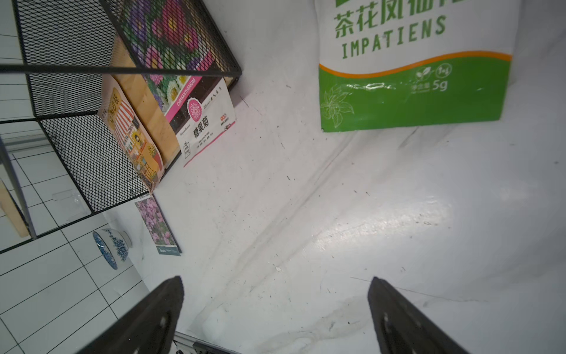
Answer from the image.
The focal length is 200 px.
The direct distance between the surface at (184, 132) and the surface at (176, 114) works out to two centimetres.
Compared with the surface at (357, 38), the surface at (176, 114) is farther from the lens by eleven centimetres.
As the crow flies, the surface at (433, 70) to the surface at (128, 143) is forty-one centimetres.
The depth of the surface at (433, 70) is twelve centimetres.
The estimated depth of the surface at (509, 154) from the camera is twelve centimetres.
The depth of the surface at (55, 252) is fifty-nine centimetres.
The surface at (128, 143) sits thirty-four centimetres from the camera.
